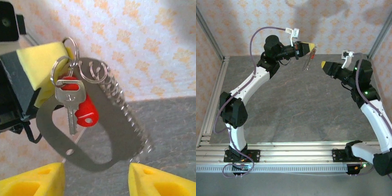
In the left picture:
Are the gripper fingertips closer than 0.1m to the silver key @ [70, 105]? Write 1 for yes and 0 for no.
1
